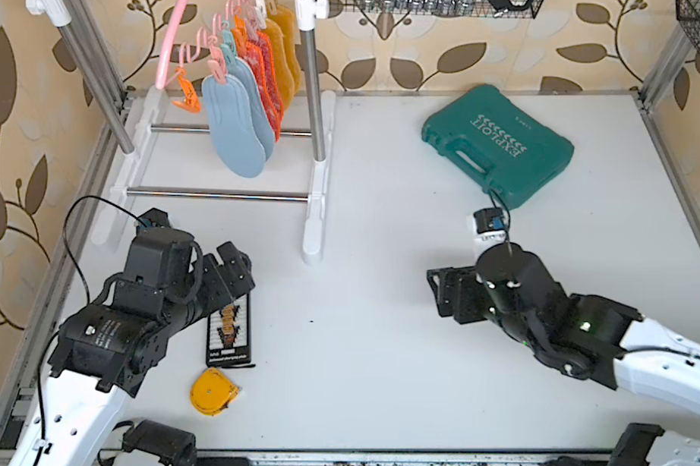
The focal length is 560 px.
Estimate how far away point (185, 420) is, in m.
0.835
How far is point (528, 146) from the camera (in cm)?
106.9
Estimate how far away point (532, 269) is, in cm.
58.9
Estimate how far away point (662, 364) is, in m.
0.518
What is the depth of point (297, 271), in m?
1.020
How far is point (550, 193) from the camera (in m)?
1.065
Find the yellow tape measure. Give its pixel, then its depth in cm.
(211, 393), 82.4 cm
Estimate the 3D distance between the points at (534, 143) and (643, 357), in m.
0.594
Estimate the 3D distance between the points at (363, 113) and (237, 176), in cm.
35.0
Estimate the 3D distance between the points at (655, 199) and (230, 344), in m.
0.810
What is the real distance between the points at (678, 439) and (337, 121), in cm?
78.7
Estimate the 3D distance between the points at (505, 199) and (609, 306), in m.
0.432
